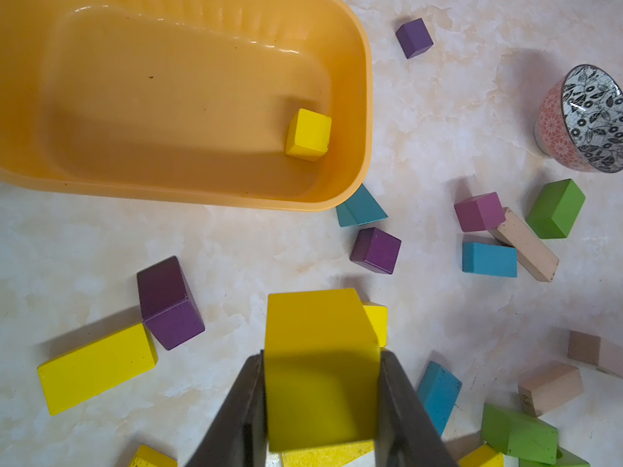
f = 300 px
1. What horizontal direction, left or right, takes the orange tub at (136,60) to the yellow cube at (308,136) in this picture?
Right
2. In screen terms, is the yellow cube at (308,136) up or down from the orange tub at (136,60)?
Down
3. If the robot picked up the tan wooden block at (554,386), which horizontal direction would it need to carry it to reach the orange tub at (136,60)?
Left
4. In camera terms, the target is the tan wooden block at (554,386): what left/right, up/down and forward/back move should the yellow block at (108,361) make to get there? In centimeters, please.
38.2 centimetres right, 8.2 centimetres down, 11.7 centimetres forward
